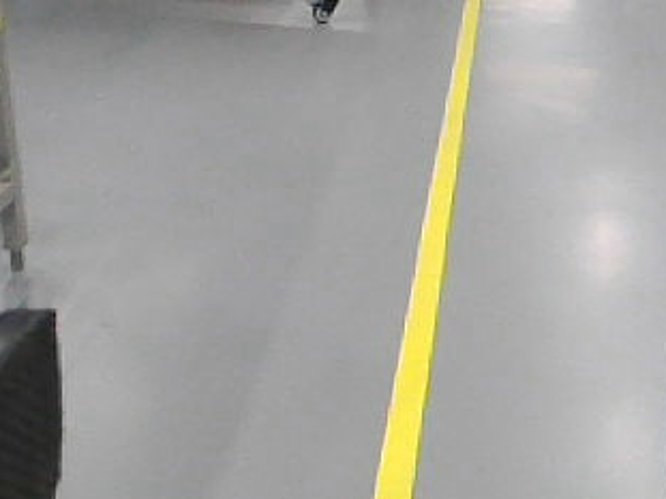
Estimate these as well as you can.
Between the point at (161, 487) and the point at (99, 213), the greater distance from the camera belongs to the point at (99, 213).
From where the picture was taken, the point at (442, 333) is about 2.0 m away.
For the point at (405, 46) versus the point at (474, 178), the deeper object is the point at (405, 46).
